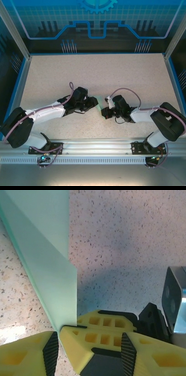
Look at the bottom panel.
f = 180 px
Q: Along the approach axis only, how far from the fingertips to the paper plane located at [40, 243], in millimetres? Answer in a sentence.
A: In the pointing direction, the distance still to close between the jaws and the paper plane located at [40, 243] is 85 mm.
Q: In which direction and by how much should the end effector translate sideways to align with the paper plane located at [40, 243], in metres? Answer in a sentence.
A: Laterally, the paper plane located at [40, 243] lies away from the gripper tips by 0.045 m left.
